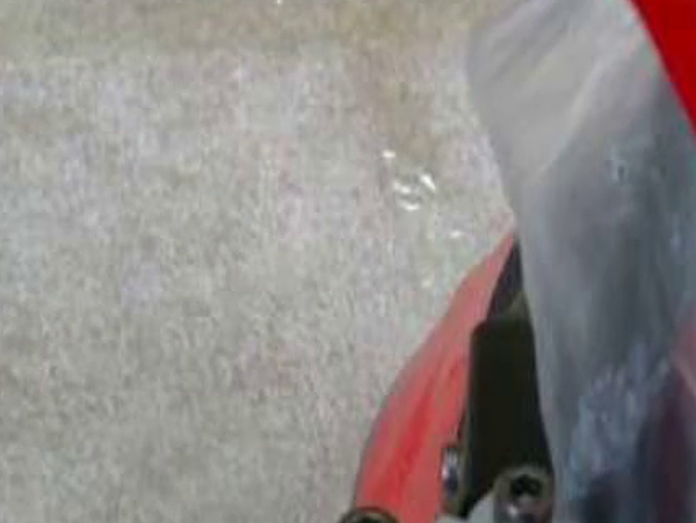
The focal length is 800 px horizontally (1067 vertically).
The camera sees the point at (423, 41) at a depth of 587 millimetres.
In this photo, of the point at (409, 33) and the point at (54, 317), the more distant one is the point at (409, 33).
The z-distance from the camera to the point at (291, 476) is 424 millimetres.
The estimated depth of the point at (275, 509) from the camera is 415 millimetres.
